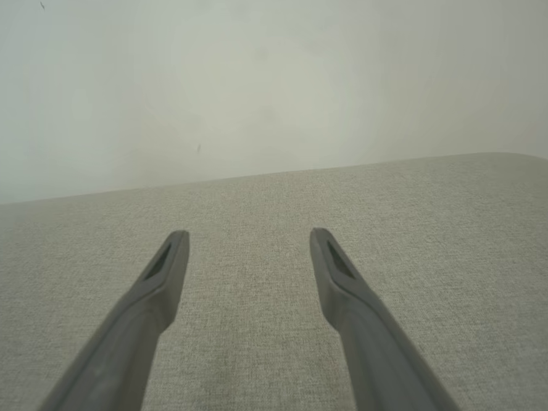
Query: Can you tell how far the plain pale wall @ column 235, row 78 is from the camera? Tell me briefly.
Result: 19.8 in.
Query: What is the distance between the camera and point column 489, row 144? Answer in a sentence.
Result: The camera is 21.6 in from point column 489, row 144.
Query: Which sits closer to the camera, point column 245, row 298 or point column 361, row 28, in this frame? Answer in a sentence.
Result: Point column 245, row 298 is the nearer one.
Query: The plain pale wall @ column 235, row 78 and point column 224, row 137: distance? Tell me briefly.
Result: Around 3.8 in.
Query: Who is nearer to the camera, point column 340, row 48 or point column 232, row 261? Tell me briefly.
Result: Point column 232, row 261, I think.
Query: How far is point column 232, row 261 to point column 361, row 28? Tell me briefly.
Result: 16.8 in or so.
